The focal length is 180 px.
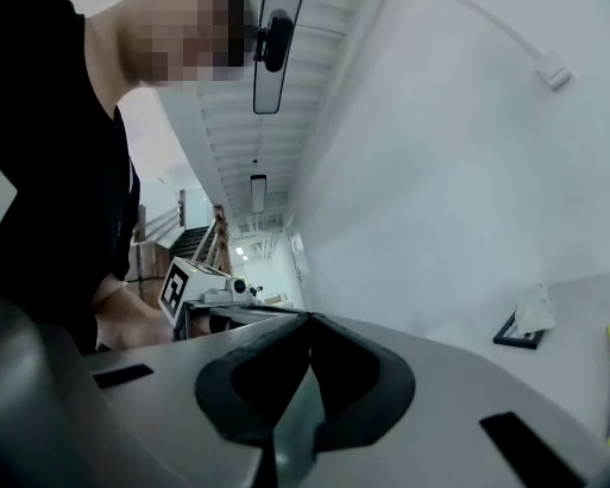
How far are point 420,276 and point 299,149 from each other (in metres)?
2.07

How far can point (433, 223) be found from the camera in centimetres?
71.5

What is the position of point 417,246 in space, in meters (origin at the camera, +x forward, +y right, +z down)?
(0.837, 0.585, 0.024)

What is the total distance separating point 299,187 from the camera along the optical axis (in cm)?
263.1

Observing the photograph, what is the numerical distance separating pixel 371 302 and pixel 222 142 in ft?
7.21

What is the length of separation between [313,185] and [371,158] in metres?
1.11

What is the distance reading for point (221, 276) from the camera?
0.23 metres

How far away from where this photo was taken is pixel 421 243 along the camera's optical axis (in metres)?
0.81

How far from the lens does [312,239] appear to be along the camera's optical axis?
2.56 m

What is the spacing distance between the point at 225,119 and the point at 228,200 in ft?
5.85

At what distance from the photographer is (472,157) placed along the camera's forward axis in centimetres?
46.1

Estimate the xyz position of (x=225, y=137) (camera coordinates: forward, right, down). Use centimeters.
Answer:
(167.1, -88.0, -113.8)

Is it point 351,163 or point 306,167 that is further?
point 306,167

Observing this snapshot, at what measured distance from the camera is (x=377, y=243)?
116.4 centimetres

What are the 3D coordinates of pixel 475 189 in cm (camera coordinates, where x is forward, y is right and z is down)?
(49.0, 63.2, -18.9)

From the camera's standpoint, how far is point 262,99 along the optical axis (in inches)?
39.69

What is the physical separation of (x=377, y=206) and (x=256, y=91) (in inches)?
43.92

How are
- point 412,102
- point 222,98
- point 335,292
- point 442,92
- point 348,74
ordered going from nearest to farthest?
point 442,92 → point 412,102 → point 348,74 → point 222,98 → point 335,292

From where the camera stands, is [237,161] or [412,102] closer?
[412,102]

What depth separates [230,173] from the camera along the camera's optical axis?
233.8cm

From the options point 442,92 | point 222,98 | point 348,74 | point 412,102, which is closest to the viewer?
point 442,92

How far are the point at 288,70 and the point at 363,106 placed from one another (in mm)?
759

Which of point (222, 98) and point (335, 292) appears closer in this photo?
point (222, 98)
